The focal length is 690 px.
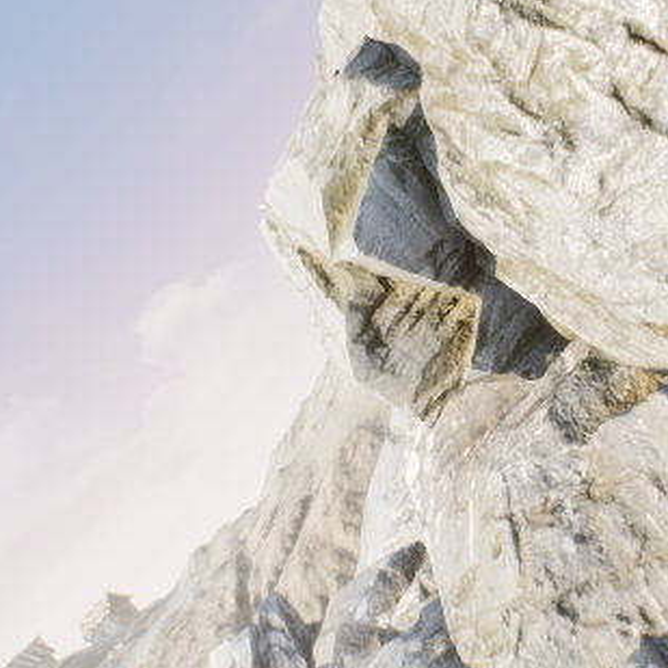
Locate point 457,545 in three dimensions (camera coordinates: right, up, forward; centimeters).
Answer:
(320, -546, 1716)

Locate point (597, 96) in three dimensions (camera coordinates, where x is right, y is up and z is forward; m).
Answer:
(4.61, 4.12, 11.64)

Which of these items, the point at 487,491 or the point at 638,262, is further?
the point at 487,491

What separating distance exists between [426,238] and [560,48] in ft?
17.8

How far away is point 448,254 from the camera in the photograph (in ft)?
54.1

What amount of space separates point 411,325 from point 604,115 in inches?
333

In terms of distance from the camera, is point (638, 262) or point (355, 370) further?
point (355, 370)

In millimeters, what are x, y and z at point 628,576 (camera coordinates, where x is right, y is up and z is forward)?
(5839, -4832, 12667)

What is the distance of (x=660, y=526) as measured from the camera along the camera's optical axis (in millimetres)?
12421

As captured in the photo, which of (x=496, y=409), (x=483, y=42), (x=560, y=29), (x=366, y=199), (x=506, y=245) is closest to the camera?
(x=560, y=29)

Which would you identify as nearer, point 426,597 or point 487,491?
point 487,491

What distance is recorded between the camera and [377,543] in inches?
1052

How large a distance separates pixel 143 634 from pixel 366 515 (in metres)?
36.3

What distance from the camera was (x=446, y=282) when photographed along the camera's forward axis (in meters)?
16.4

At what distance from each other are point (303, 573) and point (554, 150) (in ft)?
92.4

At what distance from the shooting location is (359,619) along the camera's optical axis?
65.9 ft

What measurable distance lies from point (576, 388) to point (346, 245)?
6314 mm

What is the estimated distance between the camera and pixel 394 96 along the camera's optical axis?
52.9ft

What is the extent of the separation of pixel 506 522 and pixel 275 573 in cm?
2742

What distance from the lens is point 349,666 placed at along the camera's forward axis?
19094 mm

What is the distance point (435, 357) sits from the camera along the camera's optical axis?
1894cm

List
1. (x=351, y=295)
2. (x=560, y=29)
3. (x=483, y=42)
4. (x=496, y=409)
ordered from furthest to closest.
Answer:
1. (x=351, y=295)
2. (x=496, y=409)
3. (x=483, y=42)
4. (x=560, y=29)

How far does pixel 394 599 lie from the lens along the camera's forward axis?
63.8ft
